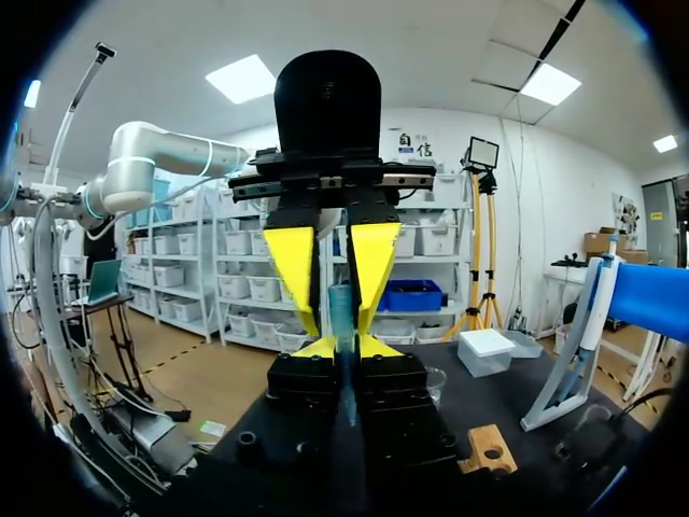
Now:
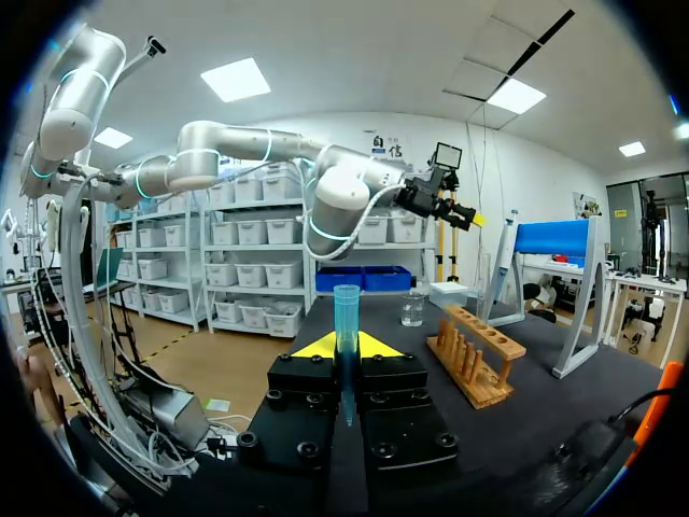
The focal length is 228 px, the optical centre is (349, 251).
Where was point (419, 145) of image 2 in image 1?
[450, 143]
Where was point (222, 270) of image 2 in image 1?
[233, 282]
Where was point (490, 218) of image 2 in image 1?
[529, 225]
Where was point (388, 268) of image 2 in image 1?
[416, 283]
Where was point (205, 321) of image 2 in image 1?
[217, 333]
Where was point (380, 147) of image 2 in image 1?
[407, 145]
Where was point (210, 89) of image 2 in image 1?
[216, 91]
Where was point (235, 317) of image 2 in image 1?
[247, 331]
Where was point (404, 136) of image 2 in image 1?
[433, 133]
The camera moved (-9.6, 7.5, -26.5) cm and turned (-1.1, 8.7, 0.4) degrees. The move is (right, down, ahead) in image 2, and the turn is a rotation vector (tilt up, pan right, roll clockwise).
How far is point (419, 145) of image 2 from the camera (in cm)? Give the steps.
Same point in image 1: (450, 143)
Lens distortion: too large to triangulate
Depth by eye ≈ 250.1 cm
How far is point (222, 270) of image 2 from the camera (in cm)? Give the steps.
Same point in image 1: (233, 282)
Lens distortion: too large to triangulate
Depth by eye ≈ 201.4 cm
